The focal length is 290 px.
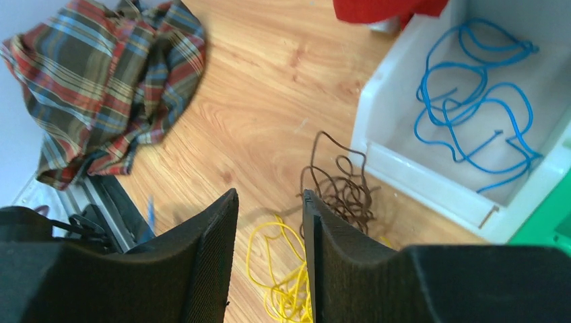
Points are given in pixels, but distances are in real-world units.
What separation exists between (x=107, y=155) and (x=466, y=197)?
46.1 cm

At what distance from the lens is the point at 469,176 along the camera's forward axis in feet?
0.735

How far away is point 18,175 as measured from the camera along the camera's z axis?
1.750ft

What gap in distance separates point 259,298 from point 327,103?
0.677 ft

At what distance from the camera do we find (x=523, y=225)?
6.48 inches

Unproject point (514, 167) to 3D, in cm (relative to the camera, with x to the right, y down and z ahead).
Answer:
(17.1, 0.6, 21.1)

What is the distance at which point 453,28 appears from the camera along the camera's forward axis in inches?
9.76

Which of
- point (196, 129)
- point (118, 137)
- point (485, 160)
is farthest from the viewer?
point (118, 137)

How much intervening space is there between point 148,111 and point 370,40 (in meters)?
0.301

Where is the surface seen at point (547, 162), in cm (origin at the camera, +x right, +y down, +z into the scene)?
(13.5, 0.1, 14.6)

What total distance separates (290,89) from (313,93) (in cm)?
3.2

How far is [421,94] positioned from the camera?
0.255 metres

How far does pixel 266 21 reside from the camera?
0.401 m

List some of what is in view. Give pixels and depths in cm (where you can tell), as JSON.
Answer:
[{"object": "white bin", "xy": [431, 192], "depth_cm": 20.2}, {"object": "plaid cloth", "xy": [108, 81], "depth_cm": 37.7}, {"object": "brown cable", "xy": [346, 195]}]

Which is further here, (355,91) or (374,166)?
(355,91)

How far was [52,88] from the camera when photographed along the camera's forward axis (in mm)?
386

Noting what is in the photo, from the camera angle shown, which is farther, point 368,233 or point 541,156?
point 368,233

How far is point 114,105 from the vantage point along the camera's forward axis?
0.388 m
